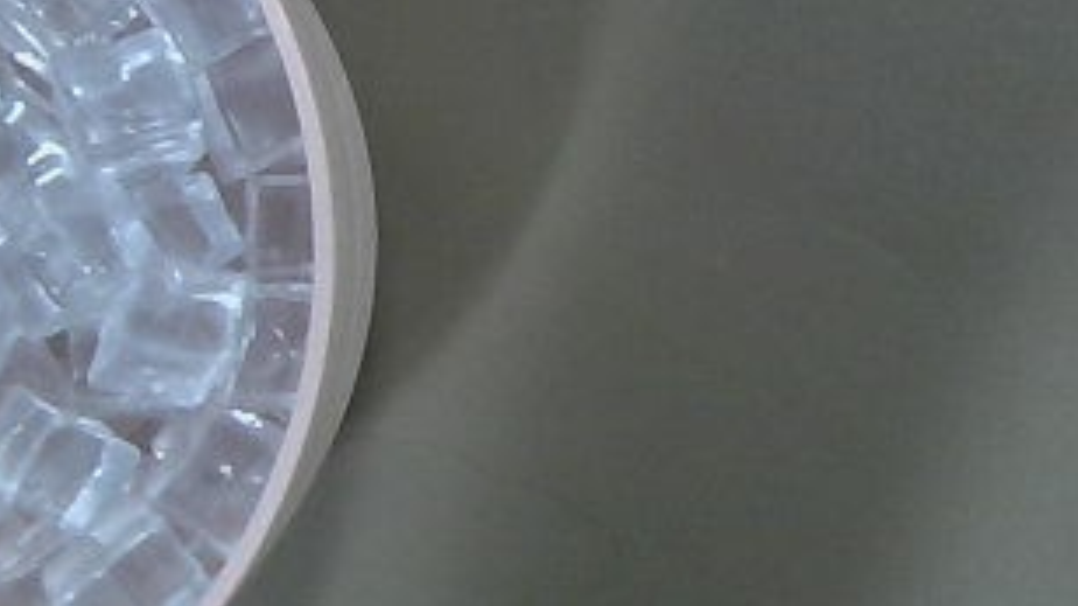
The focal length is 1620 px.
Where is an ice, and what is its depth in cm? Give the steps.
Pixel: (166, 355)
Endpoints: (101, 336), (241, 343)
Apparent span = sqrt((241 - 101)^2 + (343 - 336)^2) = 140 px
True span ≈ 2.6 cm
Depth = focal length * true span / apparent span = 1620 * 2.6 / 140 = 30.1 cm
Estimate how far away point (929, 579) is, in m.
0.348
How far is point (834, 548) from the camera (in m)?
0.352
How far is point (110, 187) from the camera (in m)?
0.317
